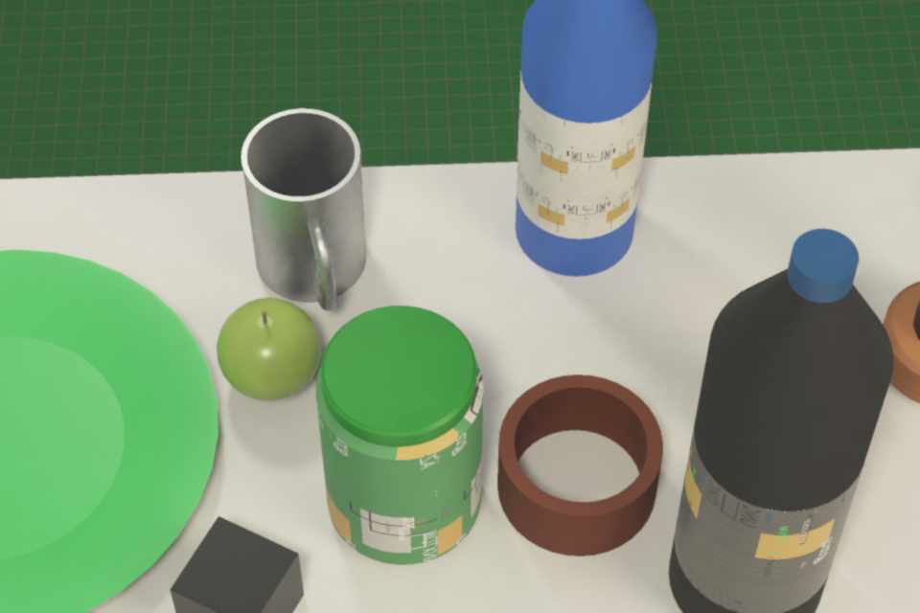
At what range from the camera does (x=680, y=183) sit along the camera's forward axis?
4.394 ft

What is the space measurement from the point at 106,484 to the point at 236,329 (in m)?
0.118

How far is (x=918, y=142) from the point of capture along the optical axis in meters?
2.156

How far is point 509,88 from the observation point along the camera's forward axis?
2.197 metres

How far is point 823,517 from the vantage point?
1.039m

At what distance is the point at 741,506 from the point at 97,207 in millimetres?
505

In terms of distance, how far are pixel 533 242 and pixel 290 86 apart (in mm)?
959

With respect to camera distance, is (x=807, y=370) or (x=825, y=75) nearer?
(x=807, y=370)

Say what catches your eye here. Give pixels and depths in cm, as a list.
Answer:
- jar (401,434): 106.4 cm
- bottle (780,436): 96.8 cm

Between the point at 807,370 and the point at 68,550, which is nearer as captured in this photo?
the point at 807,370

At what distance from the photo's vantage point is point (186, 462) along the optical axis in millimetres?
1203

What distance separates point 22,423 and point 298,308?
0.179 m

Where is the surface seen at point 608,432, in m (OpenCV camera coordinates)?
(0.088, 0.075, 1.224)

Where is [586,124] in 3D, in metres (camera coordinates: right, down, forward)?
(0.072, -0.104, 1.174)

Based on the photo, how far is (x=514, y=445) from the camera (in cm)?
117.0

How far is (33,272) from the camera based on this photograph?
128.0 cm

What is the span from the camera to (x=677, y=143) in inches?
84.82

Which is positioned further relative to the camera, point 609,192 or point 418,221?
point 418,221
